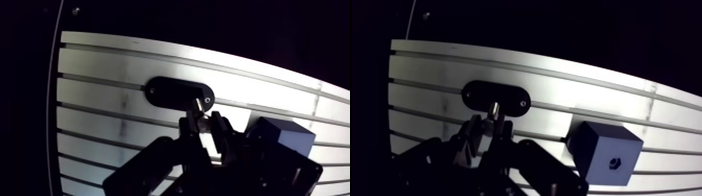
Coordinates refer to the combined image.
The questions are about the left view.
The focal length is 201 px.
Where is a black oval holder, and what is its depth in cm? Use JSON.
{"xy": [172, 92], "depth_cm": 28.9}
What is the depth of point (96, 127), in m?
0.315
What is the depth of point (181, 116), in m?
0.309
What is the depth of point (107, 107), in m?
0.307
